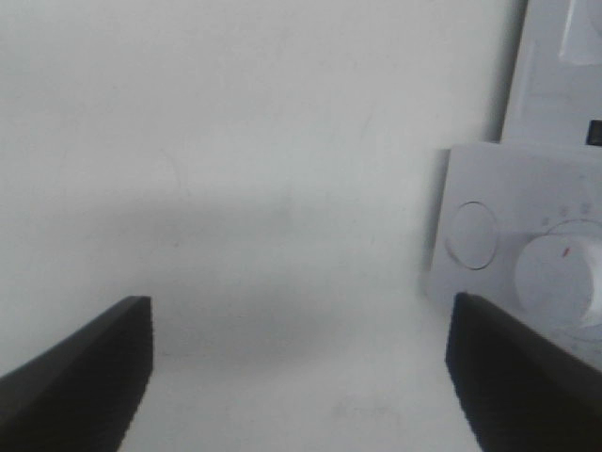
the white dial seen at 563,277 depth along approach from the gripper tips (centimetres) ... 6
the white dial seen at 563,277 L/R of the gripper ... right
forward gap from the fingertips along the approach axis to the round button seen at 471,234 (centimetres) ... 13
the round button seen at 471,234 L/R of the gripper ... right
